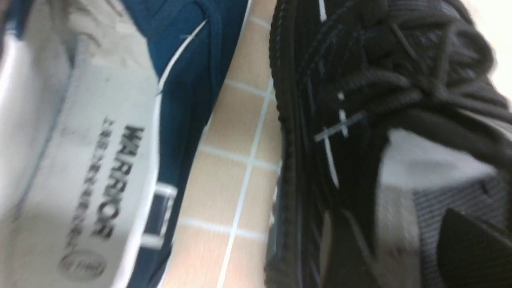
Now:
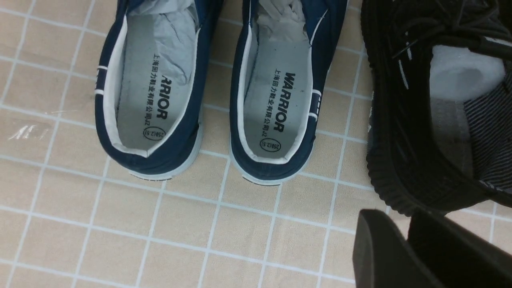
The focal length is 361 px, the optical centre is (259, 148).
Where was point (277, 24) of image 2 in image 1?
[111, 34]
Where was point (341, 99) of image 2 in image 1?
[231, 167]
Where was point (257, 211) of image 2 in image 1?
out of view
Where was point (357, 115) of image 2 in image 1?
[254, 193]
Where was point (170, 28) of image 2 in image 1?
out of view
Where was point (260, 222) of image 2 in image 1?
out of view
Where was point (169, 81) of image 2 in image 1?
out of view
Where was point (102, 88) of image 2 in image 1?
out of view
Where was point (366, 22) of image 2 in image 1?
[276, 48]
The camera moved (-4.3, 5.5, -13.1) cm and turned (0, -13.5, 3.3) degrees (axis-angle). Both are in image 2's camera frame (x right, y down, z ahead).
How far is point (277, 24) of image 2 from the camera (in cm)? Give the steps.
Same point in image 1: (111, 34)
Lens distortion: small
Corrected for the turn = (111, 34) rotated by (0, 13.5, -3.3) degrees = (197, 47)
Shift in x = 197 - 277 = -80 px
Pixels from centre = 197 - 259 = -62 px
Depth = (focal length × move right - pixels from centre × move ahead) / shift = (361 × (-4.3) - (-62) × (-13.1)) / (-80) = (-1552.3 - 812.2) / (-80) = -2364.5 / (-80) = 29.6 cm
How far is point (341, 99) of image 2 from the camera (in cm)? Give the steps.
Same point in image 1: (231, 167)
Lens distortion: small
Corrected for the turn = (231, 167) rotated by (0, 13.5, -3.3) degrees = (318, 166)
Shift in y = 166 - 99 = 67 px
Pixels from centre = 166 - 148 = 18 px
Depth = (focal length × move down - pixels from centre × move ahead) / shift = (361 × 5.5 - 18 × (-13.1)) / 67 = (1985.5 - (-235.8)) / 67 = 2221.3 / 67 = 33.2 cm
